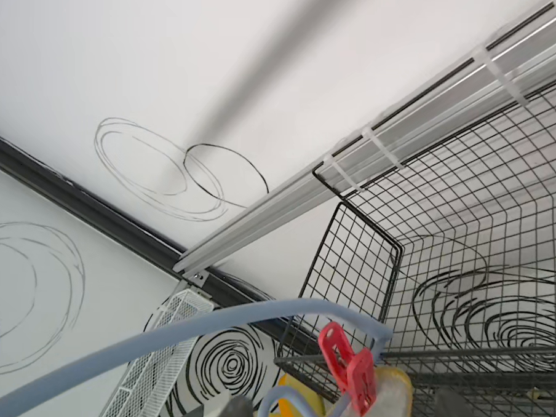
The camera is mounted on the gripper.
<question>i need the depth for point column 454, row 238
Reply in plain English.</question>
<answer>It's 44.3 cm away.</answer>
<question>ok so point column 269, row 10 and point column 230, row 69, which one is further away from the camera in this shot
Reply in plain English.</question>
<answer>Point column 230, row 69 is further away.</answer>
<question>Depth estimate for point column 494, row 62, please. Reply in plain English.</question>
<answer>It's about 22.3 cm away.</answer>
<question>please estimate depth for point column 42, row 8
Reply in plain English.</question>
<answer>Around 41.3 cm.</answer>
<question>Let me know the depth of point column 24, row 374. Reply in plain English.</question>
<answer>67.7 cm or so.</answer>
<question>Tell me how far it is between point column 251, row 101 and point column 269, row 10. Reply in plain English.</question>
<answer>Roughly 10.3 cm.</answer>
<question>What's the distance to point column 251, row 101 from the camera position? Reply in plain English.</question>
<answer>Depth: 39.5 cm.</answer>
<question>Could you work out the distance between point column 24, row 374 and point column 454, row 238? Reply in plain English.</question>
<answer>It's about 62.5 cm.</answer>
